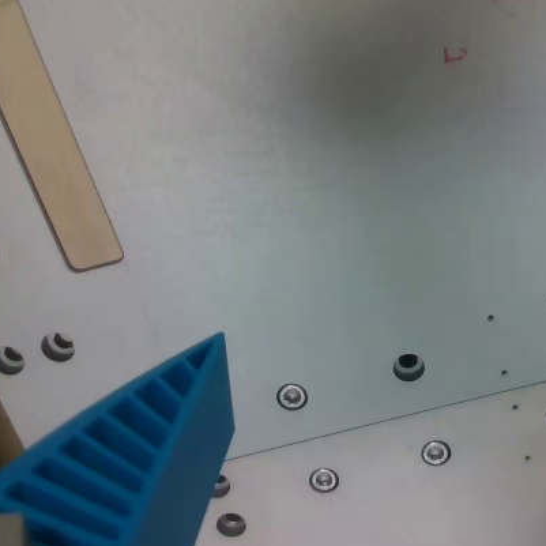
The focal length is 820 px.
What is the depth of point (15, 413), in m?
0.365
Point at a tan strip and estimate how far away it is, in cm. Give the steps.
Position in the image: (40, 119)
Edges: (3, 121), (58, 97)
Size in pixels = √((58 − 3)² + (121 − 97)²) = 60 px
Actual size ≈ 2.4 cm
Depth = focal length × actual size / size in pixels = 820 × 2.4 / 60 = 32.8 cm
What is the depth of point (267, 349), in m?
0.361
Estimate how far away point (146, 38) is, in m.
0.306
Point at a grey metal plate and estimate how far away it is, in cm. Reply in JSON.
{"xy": [394, 187], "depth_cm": 33.2}
